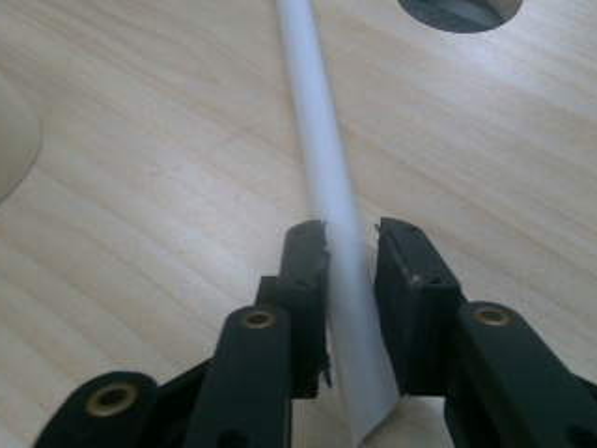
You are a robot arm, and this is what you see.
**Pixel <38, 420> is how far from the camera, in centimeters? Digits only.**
10.5

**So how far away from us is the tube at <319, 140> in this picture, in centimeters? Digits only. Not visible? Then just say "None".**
12.7

